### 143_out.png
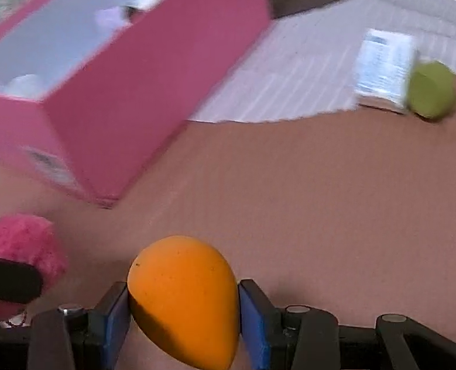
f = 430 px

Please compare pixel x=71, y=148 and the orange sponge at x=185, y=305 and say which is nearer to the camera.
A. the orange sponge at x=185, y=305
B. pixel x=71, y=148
A

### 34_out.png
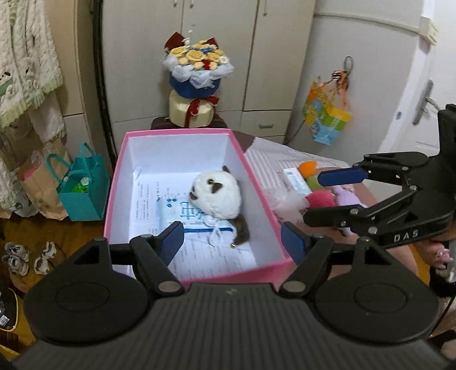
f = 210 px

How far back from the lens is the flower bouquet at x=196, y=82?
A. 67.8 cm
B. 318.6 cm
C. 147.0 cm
A

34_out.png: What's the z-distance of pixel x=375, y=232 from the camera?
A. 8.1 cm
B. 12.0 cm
B

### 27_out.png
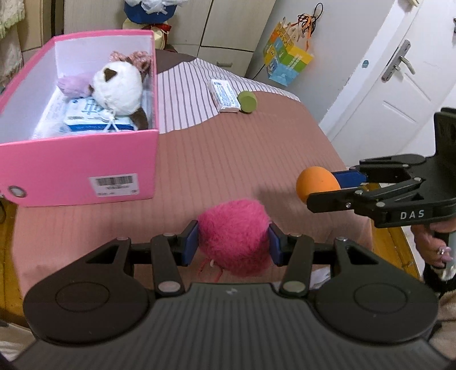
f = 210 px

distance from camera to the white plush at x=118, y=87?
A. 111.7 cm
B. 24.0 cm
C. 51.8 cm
B

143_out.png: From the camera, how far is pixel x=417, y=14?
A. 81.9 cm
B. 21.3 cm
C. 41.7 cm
C

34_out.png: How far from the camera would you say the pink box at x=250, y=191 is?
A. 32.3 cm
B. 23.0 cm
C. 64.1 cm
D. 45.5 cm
A

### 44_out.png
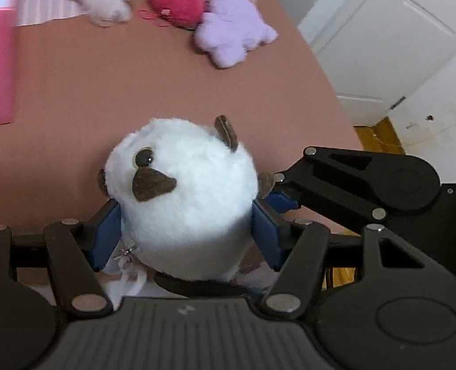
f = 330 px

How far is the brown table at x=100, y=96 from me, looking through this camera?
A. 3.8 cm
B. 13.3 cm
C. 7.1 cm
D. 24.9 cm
D

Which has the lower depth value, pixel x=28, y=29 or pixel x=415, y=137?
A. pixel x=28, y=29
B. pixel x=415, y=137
A

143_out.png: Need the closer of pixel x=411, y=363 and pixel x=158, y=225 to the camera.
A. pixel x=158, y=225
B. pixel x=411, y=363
B

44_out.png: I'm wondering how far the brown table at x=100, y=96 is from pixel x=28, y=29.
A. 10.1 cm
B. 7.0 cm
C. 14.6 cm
A

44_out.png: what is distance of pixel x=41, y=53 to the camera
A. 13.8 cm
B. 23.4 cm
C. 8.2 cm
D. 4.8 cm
B

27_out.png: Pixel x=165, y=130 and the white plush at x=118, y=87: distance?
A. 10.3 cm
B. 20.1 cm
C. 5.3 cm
A

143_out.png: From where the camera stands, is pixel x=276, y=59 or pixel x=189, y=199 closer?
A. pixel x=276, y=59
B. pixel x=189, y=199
B

